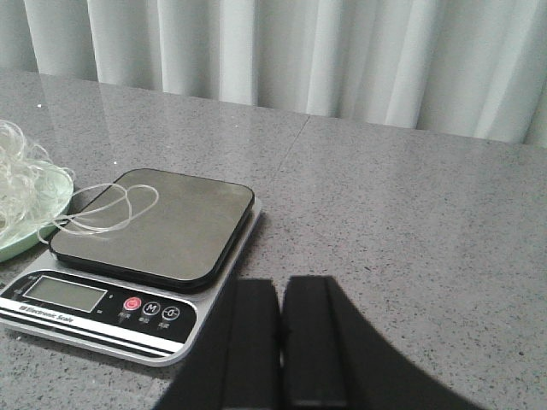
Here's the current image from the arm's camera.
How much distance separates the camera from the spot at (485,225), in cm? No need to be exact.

45 cm

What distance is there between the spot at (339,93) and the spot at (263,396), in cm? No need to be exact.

68 cm

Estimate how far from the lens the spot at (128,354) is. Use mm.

270 mm

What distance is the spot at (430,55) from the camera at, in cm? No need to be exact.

63 cm

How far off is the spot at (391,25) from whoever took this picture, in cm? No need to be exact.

64 cm

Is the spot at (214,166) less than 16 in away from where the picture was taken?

no

